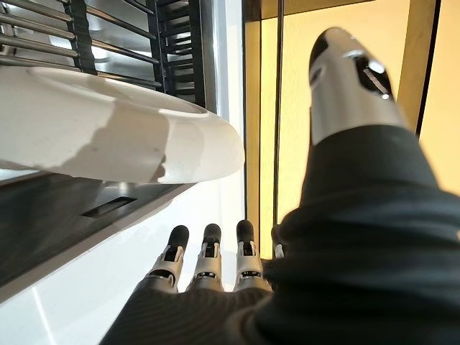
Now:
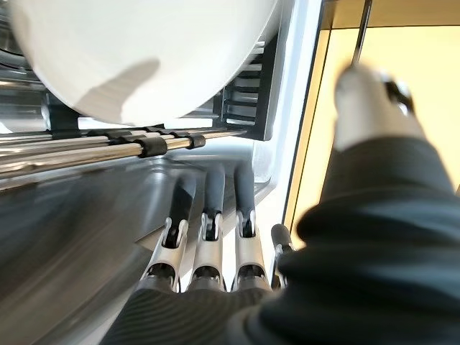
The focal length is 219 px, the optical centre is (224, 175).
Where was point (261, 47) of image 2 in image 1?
[188, 39]
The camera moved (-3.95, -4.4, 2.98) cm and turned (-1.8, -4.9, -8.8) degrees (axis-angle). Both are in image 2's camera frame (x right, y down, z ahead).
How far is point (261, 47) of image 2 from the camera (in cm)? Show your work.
Same point in image 1: (188, 39)
Lens distortion: small
With the camera's turn undone = (188, 39) rotated by (1.8, 4.9, 8.8) degrees = (228, 28)
Disparity in x = 228 - 261 = -33 px
Pixels from centre = 228 - 224 = 4 px
Depth = (focal length · move right - pixels from centre · move ahead) / disparity = (219 · (-3.95) - 4 · 2.98) / (-33) = (-865.05 - 11.92) / (-33) = -876.97 / (-33) = 26.6 cm
